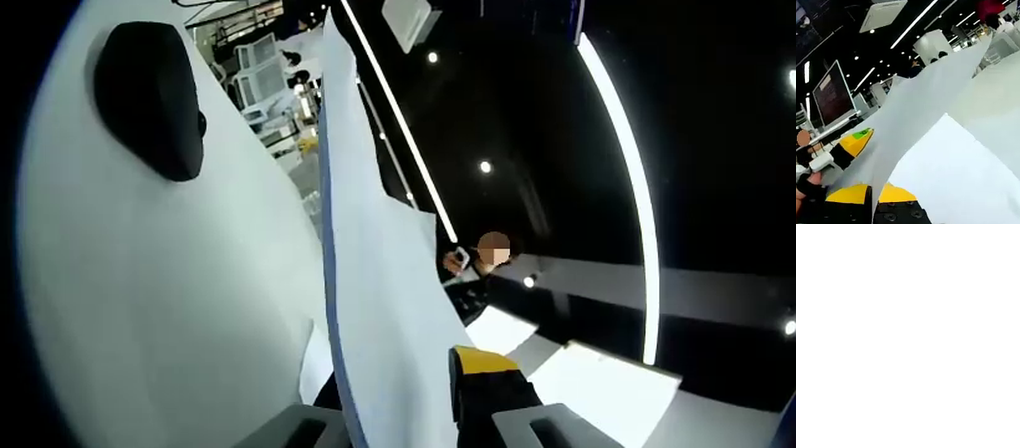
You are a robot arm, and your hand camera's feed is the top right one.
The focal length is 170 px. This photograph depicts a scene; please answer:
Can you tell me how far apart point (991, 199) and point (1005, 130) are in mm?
137

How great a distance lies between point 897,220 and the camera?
6.9 cm

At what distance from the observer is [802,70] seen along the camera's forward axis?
139.20 inches

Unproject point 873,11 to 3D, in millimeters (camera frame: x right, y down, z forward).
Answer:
(-574, -1922, 2819)

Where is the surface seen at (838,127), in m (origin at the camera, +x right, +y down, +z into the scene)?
(-0.258, 0.061, 0.600)

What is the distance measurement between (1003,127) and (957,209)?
6.47 inches

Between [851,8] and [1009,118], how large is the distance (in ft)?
10.73

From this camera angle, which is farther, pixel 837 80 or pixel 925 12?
pixel 925 12

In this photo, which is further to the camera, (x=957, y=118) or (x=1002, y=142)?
(x=957, y=118)

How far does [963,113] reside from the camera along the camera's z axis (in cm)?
44.2

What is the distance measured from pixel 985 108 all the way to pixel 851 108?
49.6 cm

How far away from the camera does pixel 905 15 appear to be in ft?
13.47

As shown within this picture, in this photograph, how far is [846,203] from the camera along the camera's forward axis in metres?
0.08

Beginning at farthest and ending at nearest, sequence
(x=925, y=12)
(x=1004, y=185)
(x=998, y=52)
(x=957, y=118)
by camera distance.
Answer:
(x=925, y=12) → (x=998, y=52) → (x=957, y=118) → (x=1004, y=185)

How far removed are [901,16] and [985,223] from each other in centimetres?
473.9

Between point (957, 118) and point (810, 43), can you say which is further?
point (810, 43)

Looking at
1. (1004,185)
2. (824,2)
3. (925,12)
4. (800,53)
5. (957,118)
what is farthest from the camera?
(925,12)

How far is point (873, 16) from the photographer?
2.99 meters

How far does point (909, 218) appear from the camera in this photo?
0.07 metres

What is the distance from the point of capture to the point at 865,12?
2893mm

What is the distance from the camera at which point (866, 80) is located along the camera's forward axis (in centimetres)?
539.8

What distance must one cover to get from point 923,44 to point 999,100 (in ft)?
22.60

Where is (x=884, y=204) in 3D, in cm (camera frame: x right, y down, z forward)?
(-1.0, 5.0, 8.1)
